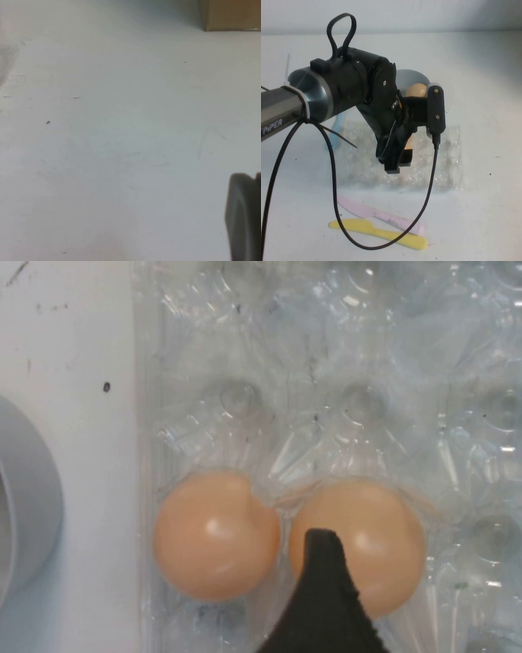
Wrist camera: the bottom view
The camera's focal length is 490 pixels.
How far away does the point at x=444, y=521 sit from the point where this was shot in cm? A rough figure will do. 19 cm, roughly.
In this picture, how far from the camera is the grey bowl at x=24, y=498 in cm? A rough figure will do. Maybe 21 cm.
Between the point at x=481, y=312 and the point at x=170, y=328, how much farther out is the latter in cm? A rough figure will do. 3 cm farther.
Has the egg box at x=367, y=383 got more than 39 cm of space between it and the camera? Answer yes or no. No.
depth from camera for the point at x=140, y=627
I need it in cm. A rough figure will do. Approximately 24 cm.
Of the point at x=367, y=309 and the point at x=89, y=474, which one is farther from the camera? Looks like the point at x=89, y=474.
